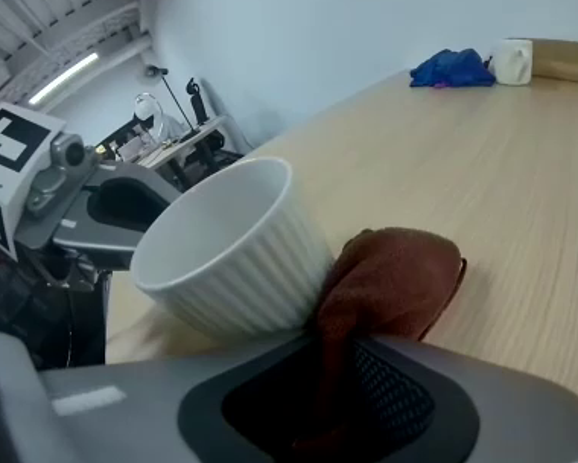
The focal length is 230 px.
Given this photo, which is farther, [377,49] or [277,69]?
[277,69]

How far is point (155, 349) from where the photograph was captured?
19.8 centimetres

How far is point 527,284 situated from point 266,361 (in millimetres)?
155

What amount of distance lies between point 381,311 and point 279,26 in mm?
1458

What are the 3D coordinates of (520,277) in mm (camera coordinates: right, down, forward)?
(144, 33, 100)

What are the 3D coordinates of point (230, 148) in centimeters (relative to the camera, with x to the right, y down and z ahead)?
(-90.7, -123.3, 335.8)

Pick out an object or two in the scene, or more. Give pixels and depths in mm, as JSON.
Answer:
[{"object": "bunched brown cloth", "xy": [390, 276], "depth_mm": 106}]

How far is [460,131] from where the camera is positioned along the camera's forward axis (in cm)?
23.9

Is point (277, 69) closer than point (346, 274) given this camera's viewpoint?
No

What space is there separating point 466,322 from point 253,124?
2348 millimetres

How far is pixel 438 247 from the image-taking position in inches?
4.39

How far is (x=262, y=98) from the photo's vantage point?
1665mm

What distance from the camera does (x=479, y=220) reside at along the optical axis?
0.472 feet

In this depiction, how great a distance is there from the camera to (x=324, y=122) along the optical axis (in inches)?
18.57

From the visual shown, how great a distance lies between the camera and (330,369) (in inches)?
3.92

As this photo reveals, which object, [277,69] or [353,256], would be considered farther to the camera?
[277,69]

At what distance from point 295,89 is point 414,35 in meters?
0.85

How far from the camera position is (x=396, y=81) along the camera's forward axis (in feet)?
1.79
